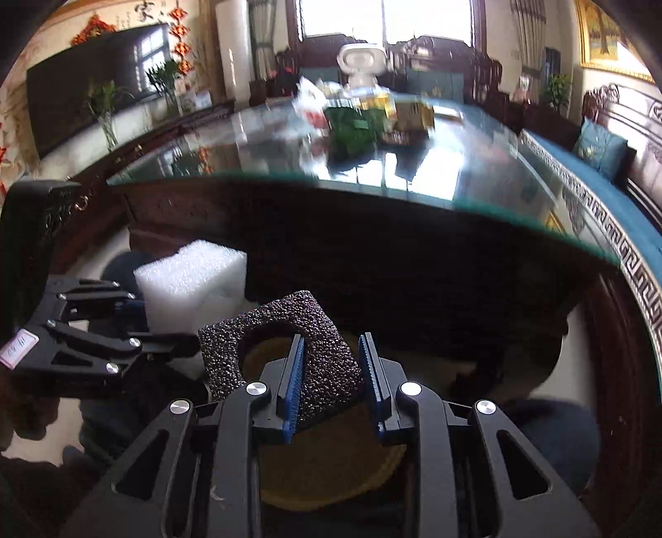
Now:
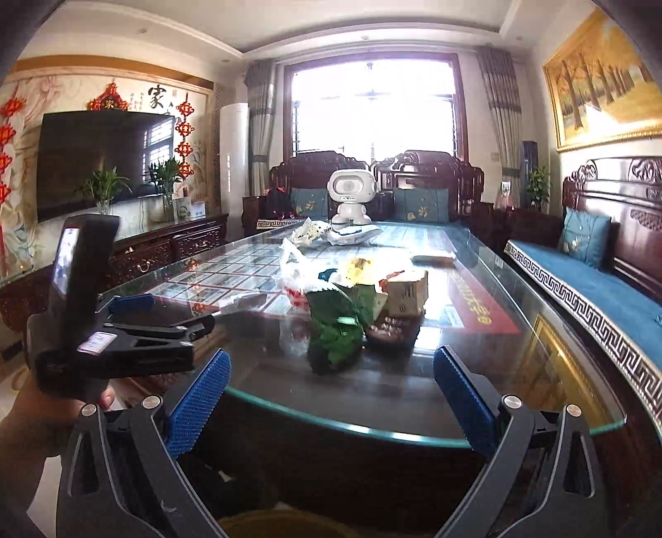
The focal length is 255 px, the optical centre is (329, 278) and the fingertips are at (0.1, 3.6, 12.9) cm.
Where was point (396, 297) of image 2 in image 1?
[403, 115]
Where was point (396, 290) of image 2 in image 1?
[403, 109]
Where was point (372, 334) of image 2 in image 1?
[384, 139]
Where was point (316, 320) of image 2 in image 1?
[334, 127]
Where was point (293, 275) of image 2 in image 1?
[312, 102]
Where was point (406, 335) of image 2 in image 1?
[413, 143]
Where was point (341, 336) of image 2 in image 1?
[356, 137]
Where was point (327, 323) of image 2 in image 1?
[344, 128]
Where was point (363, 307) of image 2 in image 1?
[374, 123]
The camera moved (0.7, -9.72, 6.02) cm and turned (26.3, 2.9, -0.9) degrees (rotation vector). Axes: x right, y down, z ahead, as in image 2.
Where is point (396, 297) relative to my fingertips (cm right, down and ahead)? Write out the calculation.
Same point in image 1: (403, 115)
Lens distortion: too large to triangulate
Depth by eye ≈ 30.8 cm
Right of the camera = (x - centre x) * depth / focal length = (396 - 329) * 30.8 / 255 = 8.1 cm
Down from the camera = (y - centre y) * depth / focal length = (297 - 278) * 30.8 / 255 = 2.3 cm
From the fingertips = (right, down, depth) - fingertips = (8.1, 2.3, 30.8) - (0.1, 3.6, 12.9) = (8.0, -1.3, 17.9) cm
Between the fingers? no
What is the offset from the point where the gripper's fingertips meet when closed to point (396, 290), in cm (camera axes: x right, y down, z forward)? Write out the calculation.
Same point in image 1: (403, 109)
Lens distortion: too large to triangulate
Depth by eye ≈ 30.6 cm
Right of the camera ≈ 8.2 cm
Down from the camera ≈ 1.5 cm
From the fingertips = (right, down, depth) - fingertips = (8.2, 1.5, 30.6) - (0.1, 3.6, 12.9) = (8.1, -2.1, 17.7) cm
Between the fingers? no
